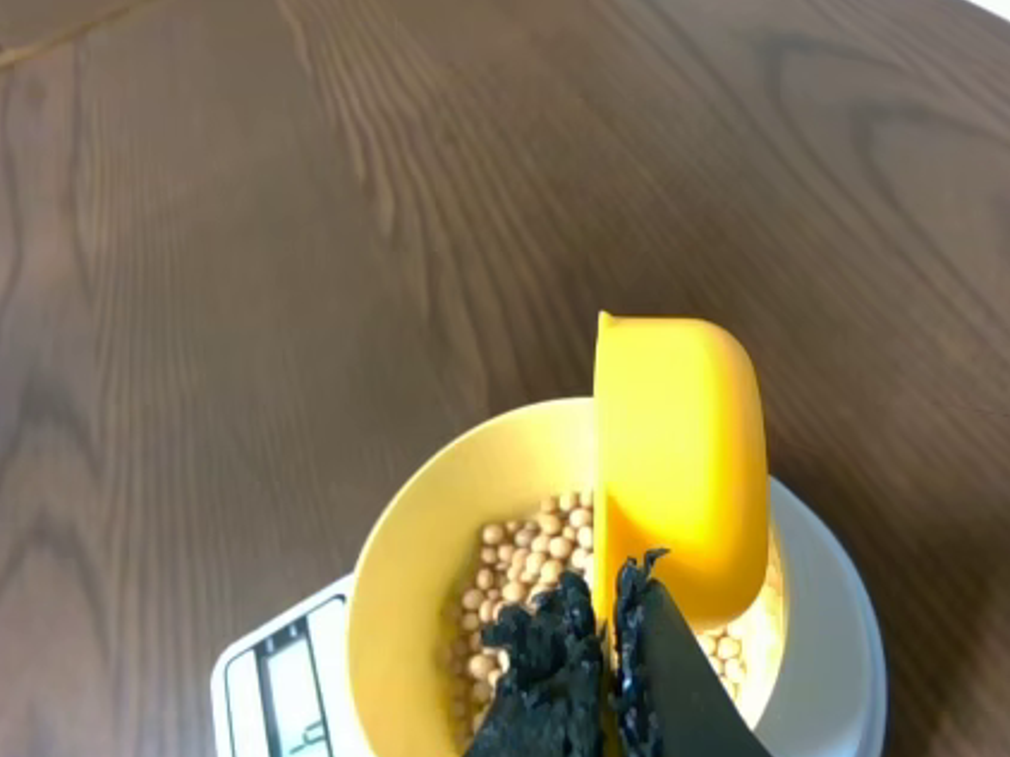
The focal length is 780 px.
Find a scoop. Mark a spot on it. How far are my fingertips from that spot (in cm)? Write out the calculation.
Where the fingertips would meet: pixel (579, 657), depth ≈ 9.5 cm
Scoop: pixel (680, 494), depth ≈ 12.9 cm
Forward = object depth - fingertip depth = 12.9 - 9.5 = 3.4 cm
Right of the fingertips ≈ 1.7 cm
Down from the fingertips ≈ -1.5 cm
Distance = √(forward² + right² + down²) = √(3.4² + 1.7² + (-1.5)²) = 4.1 cm
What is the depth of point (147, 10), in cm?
73.5
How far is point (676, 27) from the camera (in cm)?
49.3
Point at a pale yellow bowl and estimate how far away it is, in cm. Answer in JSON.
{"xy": [522, 458], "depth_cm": 24.7}
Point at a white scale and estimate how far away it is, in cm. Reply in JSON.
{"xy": [293, 755], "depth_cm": 26.0}
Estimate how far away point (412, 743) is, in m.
0.20
